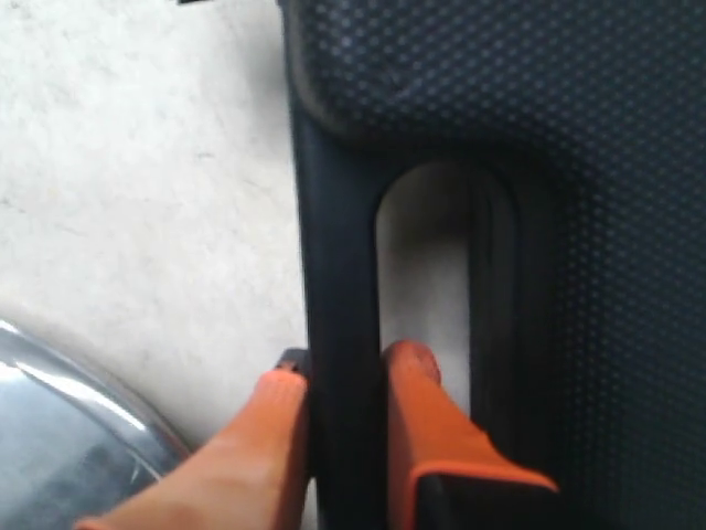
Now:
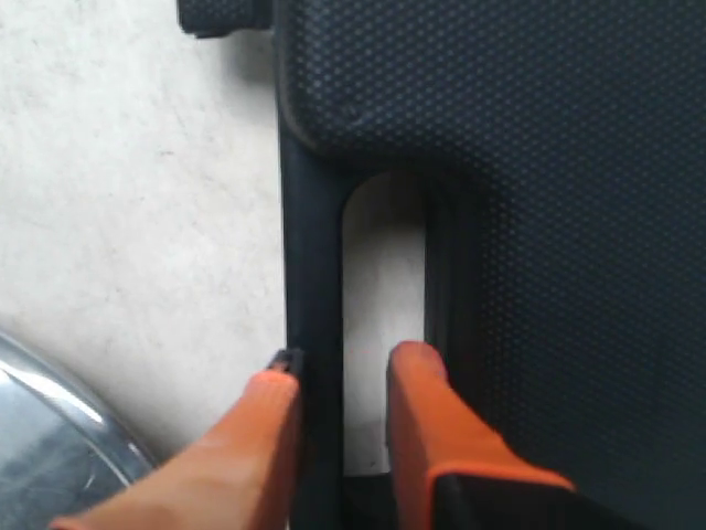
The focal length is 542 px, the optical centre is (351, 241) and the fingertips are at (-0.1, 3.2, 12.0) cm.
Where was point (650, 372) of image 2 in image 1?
out of view
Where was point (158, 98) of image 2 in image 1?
[196, 95]
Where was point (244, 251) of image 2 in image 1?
[287, 261]
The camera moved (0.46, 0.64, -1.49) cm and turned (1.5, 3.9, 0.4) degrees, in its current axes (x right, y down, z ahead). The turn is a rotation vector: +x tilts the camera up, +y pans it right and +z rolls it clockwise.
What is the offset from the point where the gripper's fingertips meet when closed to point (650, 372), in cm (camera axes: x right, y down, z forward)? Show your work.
Same point in image 1: out of view, so can't triangulate
Depth by eye ≈ 11.0 cm
Right of the camera = (x - centre x) * depth / focal length = (650 - 351) * 11.0 / 542 = 6.1 cm
Down from the camera = (y - centre y) * depth / focal length = (372 - 241) * 11.0 / 542 = 2.7 cm
From the fingertips = (right, down, depth) - fingertips = (6.1, 2.7, 11.0) - (-0.1, 3.2, 12.0) = (6.2, -0.5, -1.0) cm
Between the fingers? no
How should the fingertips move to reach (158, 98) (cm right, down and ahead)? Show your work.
Same point in image 1: (196, 95)
Lens distortion: small
Without the rotation = (196, 95) rotated by (-1.5, -3.9, -0.4) degrees = (155, 108)
Shift in y = 108 - 98 = 10 px
Pixels from centre = 108 - 241 = -133 px
Depth = (focal length * move down - pixels from centre * move ahead) / shift = (542 * 0.64 - (-133) * (-1.49)) / 10 = (346.88 - 198.17) / 10 = 148.71 / 10 = 14.9 cm
Right of the camera = (x - centre x) * depth / focal length = (158 - 351) * 14.9 / 542 = -5.3 cm
Down from the camera = (y - centre y) * depth / focal length = (98 - 241) * 14.9 / 542 = -3.9 cm
From the fingertips = (right, down, depth) - fingertips = (-5.3, -3.9, 14.9) - (-0.1, 3.2, 12.0) = (-5.2, -7.1, 2.9) cm
Between the fingers? no
